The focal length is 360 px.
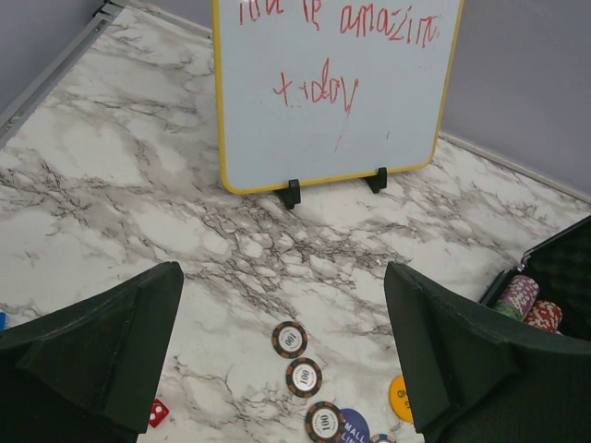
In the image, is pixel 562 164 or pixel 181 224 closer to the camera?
pixel 181 224

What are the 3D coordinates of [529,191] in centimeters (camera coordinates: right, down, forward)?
(45.2, -6.8, 70.1)

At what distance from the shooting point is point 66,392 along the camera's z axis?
7.4cm

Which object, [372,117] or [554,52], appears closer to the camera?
[372,117]

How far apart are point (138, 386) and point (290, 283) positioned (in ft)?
1.058

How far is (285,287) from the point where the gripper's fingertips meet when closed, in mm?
280

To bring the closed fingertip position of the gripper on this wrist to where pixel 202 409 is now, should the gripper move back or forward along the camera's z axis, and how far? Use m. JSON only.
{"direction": "forward", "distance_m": 0.185}

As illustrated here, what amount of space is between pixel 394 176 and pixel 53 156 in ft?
1.533

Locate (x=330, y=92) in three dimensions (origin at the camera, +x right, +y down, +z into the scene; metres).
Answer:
(0.039, -0.164, 0.445)

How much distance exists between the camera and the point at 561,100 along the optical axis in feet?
2.005

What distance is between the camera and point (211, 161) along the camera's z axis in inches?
18.69

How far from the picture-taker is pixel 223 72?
375 mm

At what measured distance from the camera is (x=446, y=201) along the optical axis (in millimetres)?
597

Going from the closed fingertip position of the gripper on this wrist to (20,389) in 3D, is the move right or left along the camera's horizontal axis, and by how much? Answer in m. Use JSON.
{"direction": "left", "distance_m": 0.042}

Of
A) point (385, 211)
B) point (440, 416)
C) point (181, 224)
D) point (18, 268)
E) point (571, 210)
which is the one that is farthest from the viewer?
point (571, 210)

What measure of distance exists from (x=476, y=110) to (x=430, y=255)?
1.028 ft

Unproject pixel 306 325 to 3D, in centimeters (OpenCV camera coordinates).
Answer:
(0.9, 11.2, 40.9)

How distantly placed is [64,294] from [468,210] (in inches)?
22.91

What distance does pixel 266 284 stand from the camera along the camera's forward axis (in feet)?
1.368

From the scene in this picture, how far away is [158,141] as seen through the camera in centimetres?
46.0

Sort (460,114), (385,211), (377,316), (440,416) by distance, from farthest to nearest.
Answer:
(460,114) > (385,211) > (377,316) > (440,416)

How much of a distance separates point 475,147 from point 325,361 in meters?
0.536

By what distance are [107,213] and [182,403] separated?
0.213 metres

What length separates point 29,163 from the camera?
389mm

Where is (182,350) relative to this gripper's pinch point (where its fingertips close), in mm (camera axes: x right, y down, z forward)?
(-107, 103, 204)

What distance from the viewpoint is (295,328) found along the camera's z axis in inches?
15.83

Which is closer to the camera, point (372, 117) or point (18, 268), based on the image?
point (18, 268)
